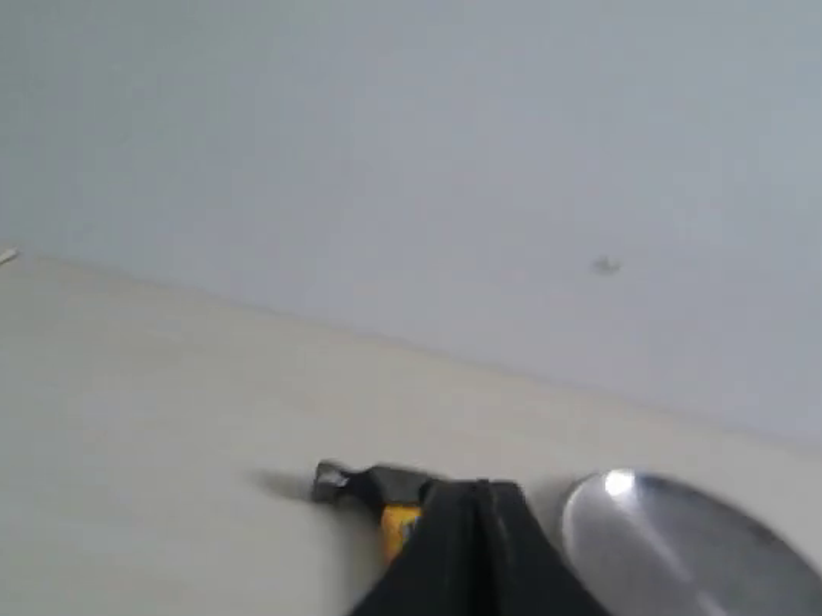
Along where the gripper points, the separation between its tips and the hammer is 12.2 inches.
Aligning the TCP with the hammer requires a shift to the left.
